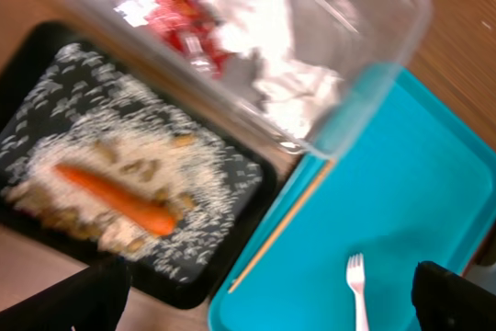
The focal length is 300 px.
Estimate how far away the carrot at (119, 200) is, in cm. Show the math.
Actual size ~ 13.2 cm
Opposite edges: (54, 167), (173, 228)
Size in pixels = sqrt((173 - 54)**2 + (228 - 167)**2) = 134 px
Distance = focal length * actual size / size in pixels = 300 * 13.2 / 134 = 29.6 cm
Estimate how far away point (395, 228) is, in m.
0.418
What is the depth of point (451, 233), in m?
0.444
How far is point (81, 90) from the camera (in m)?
0.302
